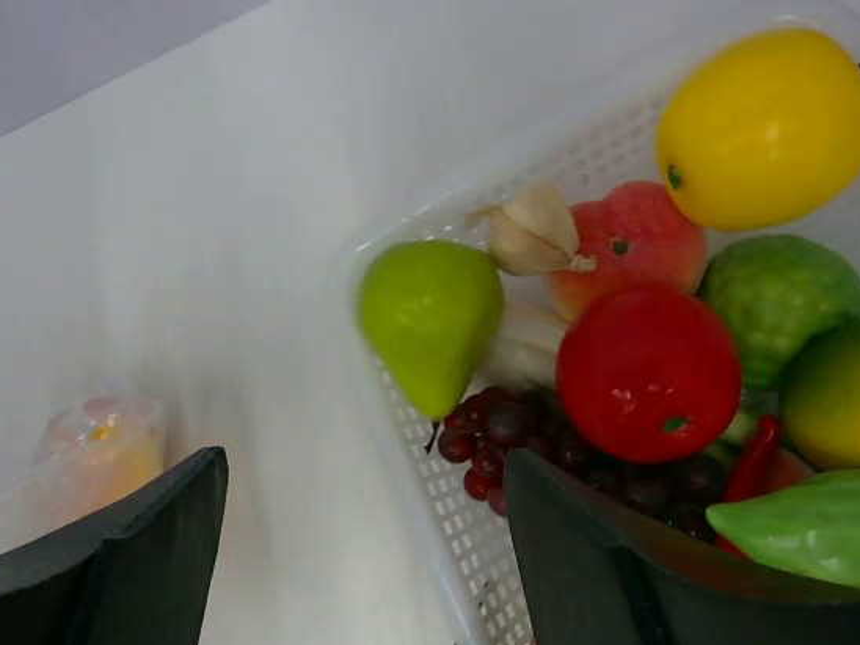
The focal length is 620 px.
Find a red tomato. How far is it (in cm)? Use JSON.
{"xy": [647, 369], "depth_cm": 25.3}
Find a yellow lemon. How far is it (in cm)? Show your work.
Location: (760, 127)
Opposite edges: (714, 57), (816, 209)
Apparent size = √((816 − 714)² + (209 − 57)²) = 183 px
Physical size ≈ 7.6 cm
Depth = focal length × physical size / apparent size = 620 × 7.6 / 183 = 25.7 cm
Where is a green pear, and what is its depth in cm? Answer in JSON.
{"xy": [430, 316], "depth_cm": 28.2}
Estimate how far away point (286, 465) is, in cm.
43.6
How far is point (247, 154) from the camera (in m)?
0.470
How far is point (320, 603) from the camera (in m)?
0.419
